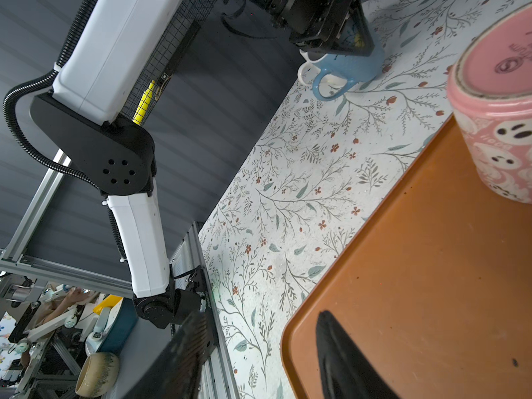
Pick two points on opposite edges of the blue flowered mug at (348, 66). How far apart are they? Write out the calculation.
True size: about 10.4 cm
Edge pixels: (317, 74), (384, 57)
Apparent size = sqrt((384 - 317)^2 + (74 - 57)^2) = 69 px
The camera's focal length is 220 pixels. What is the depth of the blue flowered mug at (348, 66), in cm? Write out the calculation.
Depth = focal length * true size / apparent size = 220 * 10.4 / 69 = 33.2 cm
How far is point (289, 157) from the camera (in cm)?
48.9
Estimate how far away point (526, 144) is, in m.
0.141
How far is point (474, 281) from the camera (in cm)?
19.3
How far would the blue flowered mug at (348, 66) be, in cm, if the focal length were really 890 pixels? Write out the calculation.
Depth = focal length * true size / apparent size = 890 * 10.4 / 69 = 134.1 cm
